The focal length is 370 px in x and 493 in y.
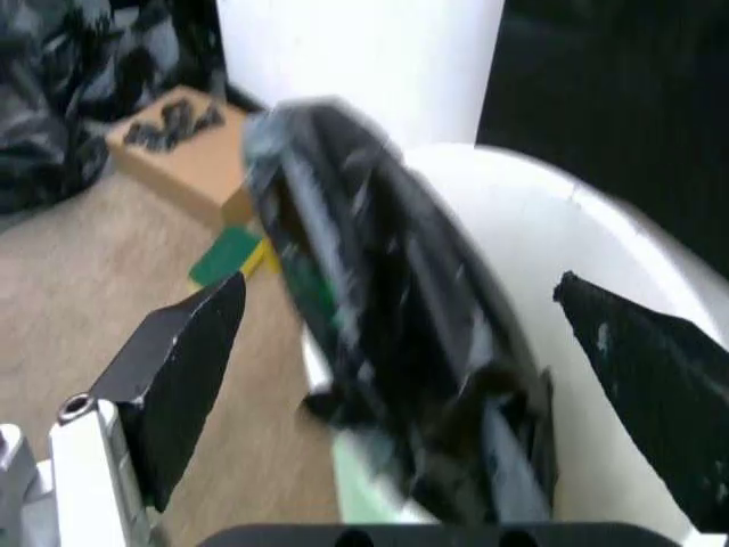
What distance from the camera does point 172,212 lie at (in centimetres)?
66.3

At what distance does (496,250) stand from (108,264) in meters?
0.579

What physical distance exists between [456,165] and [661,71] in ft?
0.613

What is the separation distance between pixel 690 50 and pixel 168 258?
0.667 m

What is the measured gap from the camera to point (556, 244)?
0.315 meters

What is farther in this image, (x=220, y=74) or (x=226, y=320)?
(x=220, y=74)

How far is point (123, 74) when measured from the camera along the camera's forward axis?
0.783 metres

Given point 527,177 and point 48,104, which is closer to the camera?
point 527,177

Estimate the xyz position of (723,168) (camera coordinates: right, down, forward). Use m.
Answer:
(0.306, -0.067, 0.308)

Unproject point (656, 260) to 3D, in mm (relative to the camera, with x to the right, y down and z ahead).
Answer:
(212, -7, 261)

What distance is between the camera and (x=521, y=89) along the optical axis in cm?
38.3

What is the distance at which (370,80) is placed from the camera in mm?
564

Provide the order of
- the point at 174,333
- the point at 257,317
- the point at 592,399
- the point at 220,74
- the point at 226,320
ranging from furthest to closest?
the point at 220,74, the point at 257,317, the point at 592,399, the point at 226,320, the point at 174,333

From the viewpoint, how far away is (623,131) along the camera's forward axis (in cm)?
35.1

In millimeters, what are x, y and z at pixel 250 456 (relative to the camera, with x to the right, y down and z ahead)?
(-130, 161, 437)

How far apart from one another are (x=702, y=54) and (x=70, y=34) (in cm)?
105.6

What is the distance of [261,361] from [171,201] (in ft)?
1.052

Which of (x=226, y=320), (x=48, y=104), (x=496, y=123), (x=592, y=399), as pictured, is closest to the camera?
(x=226, y=320)

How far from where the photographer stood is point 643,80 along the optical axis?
1.069ft

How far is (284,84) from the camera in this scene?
71.5 cm

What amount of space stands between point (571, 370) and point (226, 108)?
711mm

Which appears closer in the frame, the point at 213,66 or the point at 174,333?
the point at 174,333

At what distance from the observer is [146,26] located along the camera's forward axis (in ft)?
2.509
